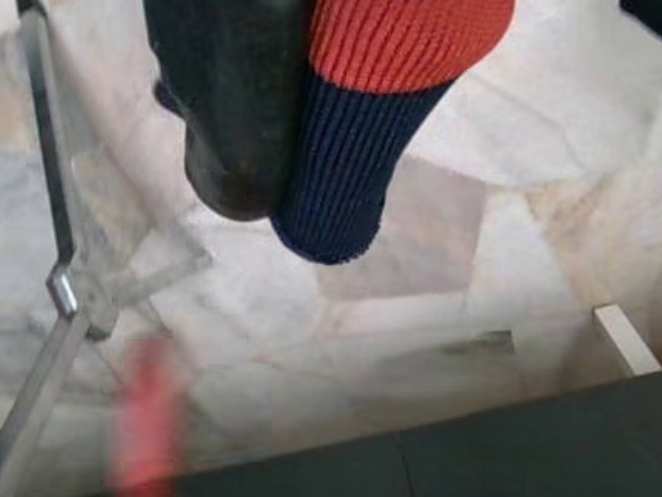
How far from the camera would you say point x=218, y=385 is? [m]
1.074 m
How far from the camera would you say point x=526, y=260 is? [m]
0.972 m
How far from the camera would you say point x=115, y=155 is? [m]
0.796 m
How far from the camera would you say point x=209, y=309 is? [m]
0.969 m
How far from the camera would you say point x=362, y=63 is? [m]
0.061 m
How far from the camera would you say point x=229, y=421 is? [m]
1.135 m
